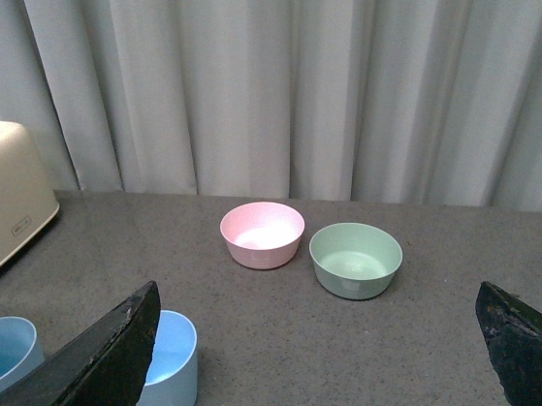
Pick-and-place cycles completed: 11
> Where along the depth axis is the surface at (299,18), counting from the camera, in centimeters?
57.9 cm
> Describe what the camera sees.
Several items sit on a flat grey-brown surface in front of a pale curtain. There is a pink bowl beside a pale green one, two light blue cups nearer the camera, and part of a rounded cream object at the left edge. Dark gripper fingers reach in from the lower left and the right.
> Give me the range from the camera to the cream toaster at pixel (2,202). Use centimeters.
53.2 cm
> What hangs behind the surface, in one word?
Curtain
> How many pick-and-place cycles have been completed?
11 cycles
